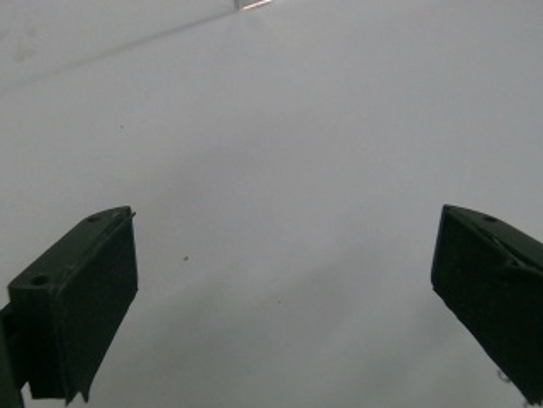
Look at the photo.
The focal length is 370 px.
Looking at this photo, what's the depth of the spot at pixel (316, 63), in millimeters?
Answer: approximately 197 mm
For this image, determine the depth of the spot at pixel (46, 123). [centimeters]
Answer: approximately 17.2 cm
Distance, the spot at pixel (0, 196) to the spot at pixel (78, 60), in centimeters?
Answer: approximately 9.1 cm
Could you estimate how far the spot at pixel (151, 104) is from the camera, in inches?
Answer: approximately 7.0 in
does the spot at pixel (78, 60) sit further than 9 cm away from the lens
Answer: yes
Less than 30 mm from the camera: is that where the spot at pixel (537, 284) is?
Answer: no
